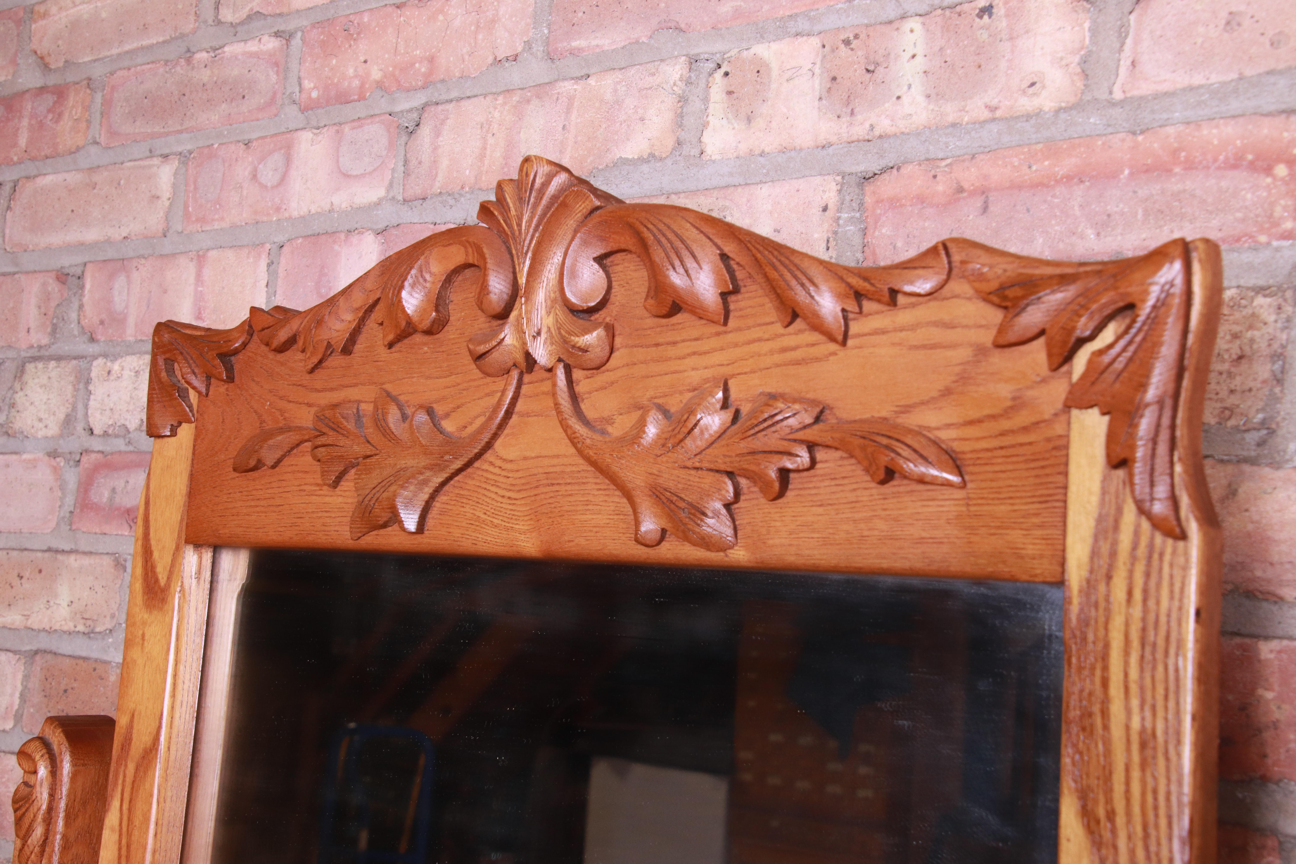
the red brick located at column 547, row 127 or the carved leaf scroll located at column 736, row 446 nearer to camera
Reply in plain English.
Between the red brick located at column 547, row 127 and the carved leaf scroll located at column 736, row 446, the lens is nearest to the carved leaf scroll.
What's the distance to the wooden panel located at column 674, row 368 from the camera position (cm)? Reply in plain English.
The range from the camera to the wooden panel located at column 674, row 368 is 74.2 centimetres.
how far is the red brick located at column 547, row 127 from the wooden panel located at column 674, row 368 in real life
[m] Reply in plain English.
The wooden panel located at column 674, row 368 and the red brick located at column 547, row 127 are 0.320 metres apart.
